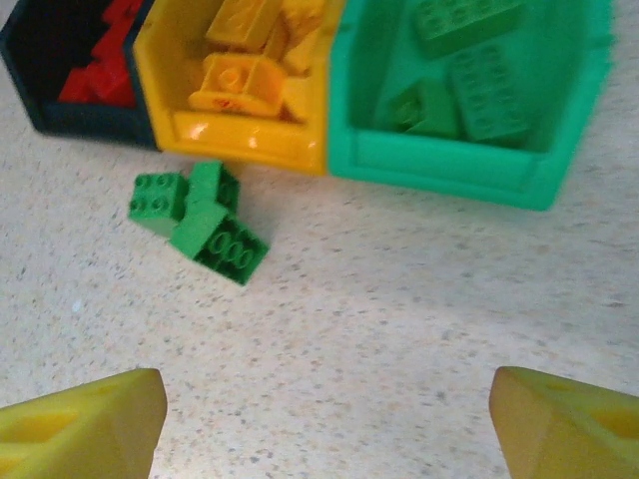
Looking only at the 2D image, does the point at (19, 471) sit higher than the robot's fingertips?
no
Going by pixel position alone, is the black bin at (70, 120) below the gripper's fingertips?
no
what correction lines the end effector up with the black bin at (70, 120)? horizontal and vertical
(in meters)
left 0.19, up 0.03
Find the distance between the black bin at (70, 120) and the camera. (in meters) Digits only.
0.28
